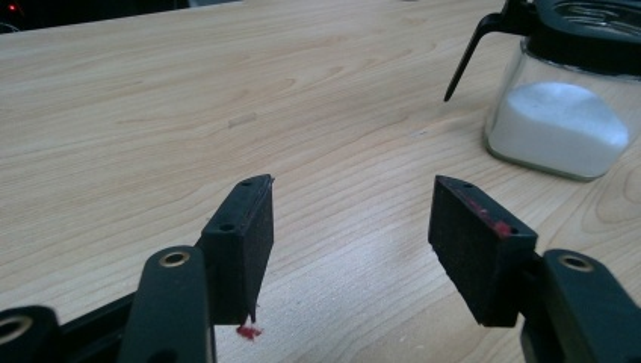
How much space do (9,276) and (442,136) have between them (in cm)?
25.4

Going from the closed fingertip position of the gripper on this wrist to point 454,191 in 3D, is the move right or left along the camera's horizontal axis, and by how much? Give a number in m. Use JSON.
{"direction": "right", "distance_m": 0.027}

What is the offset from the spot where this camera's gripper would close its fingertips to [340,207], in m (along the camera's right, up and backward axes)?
(0.001, -0.007, -0.069)

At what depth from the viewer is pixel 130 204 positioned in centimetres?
18.1

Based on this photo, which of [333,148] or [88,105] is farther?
[88,105]

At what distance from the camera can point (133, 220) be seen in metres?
0.17

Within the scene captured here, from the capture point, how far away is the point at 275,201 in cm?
18.5

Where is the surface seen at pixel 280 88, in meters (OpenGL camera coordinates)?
(-0.034, 0.079, -0.276)

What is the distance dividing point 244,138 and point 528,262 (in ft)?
0.62

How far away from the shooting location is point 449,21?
400mm

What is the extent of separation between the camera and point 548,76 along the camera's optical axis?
17.1 centimetres

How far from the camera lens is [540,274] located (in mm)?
65

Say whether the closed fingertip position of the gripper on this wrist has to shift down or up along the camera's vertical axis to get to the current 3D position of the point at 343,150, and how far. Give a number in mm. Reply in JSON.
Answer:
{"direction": "up", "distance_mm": 28}

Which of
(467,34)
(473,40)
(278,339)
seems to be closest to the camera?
(278,339)

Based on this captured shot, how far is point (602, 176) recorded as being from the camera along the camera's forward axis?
7.68 inches

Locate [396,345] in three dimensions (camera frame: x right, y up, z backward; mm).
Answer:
(30, -66, -131)

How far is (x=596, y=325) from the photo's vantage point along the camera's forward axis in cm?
4.9

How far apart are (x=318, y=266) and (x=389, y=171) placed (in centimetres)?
8.0

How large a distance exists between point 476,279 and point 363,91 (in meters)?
0.22

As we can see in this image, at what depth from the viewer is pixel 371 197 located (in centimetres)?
18.8

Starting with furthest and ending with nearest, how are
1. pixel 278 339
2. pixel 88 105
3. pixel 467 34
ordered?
pixel 467 34
pixel 88 105
pixel 278 339

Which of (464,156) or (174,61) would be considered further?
(174,61)

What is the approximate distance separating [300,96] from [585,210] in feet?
0.67

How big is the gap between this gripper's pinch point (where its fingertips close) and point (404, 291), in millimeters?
60

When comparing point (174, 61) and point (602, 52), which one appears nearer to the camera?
point (602, 52)

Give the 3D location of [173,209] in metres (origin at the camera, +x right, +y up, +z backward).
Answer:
(-0.081, -0.015, -0.180)

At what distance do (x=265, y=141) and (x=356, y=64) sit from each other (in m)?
0.14
